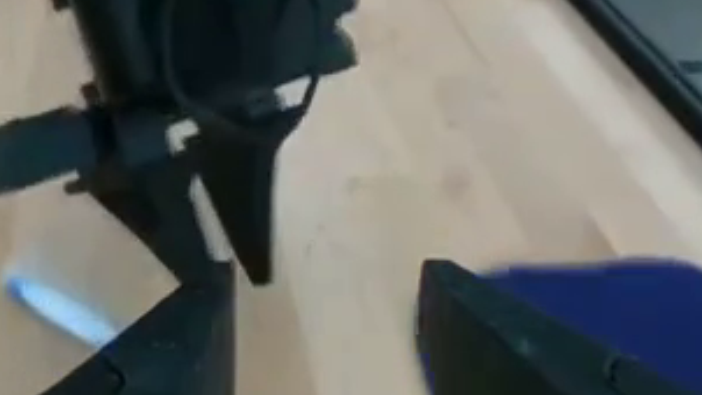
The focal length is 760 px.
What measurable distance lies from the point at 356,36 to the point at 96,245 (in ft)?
0.908

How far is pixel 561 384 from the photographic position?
0.071 m

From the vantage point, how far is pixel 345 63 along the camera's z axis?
32.7cm

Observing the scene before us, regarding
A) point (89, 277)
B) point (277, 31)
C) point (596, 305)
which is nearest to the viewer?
point (277, 31)

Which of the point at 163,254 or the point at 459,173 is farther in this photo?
the point at 459,173

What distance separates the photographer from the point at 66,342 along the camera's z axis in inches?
12.94

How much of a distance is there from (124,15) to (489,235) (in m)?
0.248

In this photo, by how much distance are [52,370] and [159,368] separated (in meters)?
0.279

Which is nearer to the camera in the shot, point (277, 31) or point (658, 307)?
point (277, 31)

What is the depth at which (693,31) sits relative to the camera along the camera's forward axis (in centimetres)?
257.4

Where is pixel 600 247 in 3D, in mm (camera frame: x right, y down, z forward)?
(138, 27, 442)

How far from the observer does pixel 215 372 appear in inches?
3.22

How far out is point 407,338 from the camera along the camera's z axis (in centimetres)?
36.9

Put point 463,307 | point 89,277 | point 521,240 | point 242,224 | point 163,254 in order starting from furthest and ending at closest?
point 521,240
point 89,277
point 242,224
point 163,254
point 463,307

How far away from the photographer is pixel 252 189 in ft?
1.029

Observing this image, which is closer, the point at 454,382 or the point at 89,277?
the point at 454,382

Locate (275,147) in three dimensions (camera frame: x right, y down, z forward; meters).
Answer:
(-0.032, -0.021, 0.311)

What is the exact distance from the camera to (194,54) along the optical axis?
0.273 m

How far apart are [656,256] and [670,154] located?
10.7 cm

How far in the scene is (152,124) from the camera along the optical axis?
0.267 meters

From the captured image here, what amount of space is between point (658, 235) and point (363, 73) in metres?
0.212

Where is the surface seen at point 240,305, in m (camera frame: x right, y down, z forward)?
(-0.055, 0.052, 0.363)

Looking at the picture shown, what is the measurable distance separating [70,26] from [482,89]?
0.297 meters
